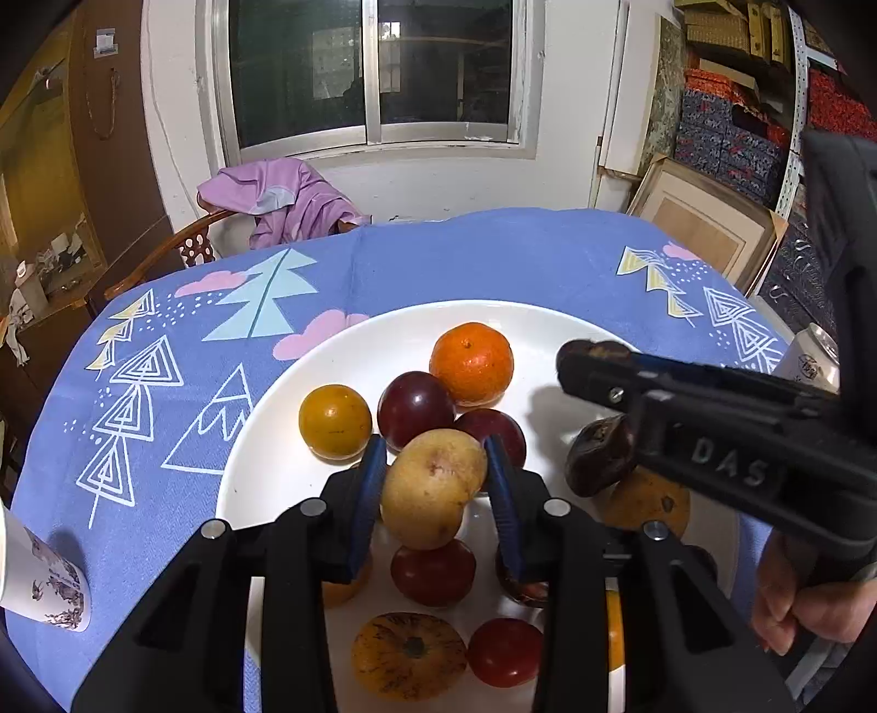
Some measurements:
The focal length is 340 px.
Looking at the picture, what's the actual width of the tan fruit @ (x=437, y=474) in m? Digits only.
0.027
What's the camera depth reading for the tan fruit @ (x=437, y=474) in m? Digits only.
0.098
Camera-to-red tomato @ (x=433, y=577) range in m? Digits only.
0.105
